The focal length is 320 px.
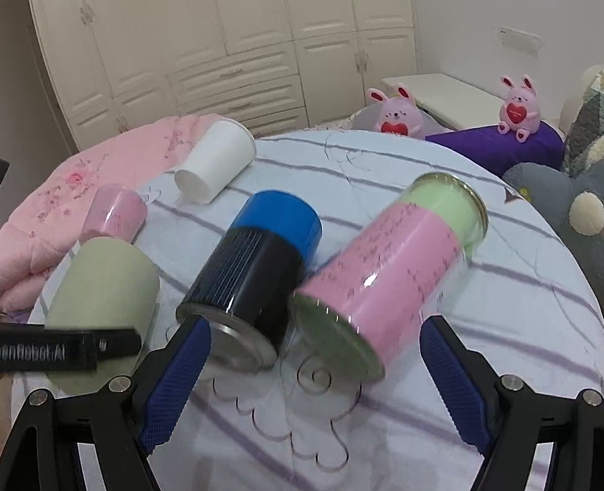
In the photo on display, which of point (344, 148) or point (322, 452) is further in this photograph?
point (344, 148)

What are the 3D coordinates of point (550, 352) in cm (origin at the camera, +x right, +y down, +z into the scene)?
(15.2, 6.7, 14.3)

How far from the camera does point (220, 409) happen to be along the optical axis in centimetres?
16.8

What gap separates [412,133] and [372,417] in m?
0.568

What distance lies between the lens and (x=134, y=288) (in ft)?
0.596

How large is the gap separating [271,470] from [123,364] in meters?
0.100

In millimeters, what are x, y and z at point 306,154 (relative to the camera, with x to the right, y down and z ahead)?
(5, -113, 385)

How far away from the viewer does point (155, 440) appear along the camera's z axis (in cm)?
6.6

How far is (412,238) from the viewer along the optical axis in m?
0.160

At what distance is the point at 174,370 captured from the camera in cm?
8.4

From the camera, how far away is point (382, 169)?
12.95 inches

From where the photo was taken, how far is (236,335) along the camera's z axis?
0.509 ft

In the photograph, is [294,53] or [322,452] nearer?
[322,452]

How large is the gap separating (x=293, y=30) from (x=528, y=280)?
1.865 meters

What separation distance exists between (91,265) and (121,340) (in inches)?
2.22

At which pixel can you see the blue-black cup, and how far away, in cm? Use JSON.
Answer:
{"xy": [253, 281], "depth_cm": 16.9}

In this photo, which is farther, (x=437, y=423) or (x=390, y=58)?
(x=390, y=58)

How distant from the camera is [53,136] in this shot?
91.54 inches
